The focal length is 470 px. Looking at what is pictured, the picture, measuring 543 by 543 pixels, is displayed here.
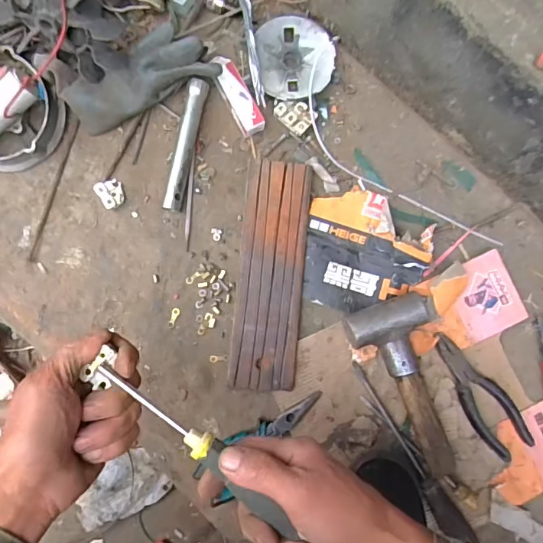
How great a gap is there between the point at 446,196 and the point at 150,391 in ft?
1.413

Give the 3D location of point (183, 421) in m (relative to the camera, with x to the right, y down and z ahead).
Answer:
(-0.101, 0.172, 0.533)

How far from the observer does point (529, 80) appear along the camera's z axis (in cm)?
43.3

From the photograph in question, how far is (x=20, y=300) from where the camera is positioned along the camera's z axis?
0.547 meters

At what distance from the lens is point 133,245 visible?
0.545 metres

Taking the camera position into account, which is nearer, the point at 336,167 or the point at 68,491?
the point at 68,491

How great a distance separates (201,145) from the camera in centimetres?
56.2

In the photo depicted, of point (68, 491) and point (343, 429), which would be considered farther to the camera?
point (343, 429)

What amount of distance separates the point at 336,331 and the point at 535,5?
37.6cm

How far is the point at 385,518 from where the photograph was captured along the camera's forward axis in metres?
0.315

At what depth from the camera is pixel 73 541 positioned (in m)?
0.650

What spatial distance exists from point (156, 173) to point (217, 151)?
7.8 centimetres

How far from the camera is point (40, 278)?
54.4 cm

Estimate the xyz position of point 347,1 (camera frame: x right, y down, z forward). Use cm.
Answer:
(8.4, -29.7, 51.1)

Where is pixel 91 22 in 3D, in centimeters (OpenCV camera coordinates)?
(-17.6, -24.3, 45.4)

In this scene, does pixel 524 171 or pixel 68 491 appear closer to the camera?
pixel 68 491

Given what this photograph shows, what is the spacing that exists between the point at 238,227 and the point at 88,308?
7.90 inches

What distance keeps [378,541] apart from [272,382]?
0.240 metres

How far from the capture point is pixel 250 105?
21.55 inches

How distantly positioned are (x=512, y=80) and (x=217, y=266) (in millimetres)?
357

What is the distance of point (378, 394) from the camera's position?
550 millimetres
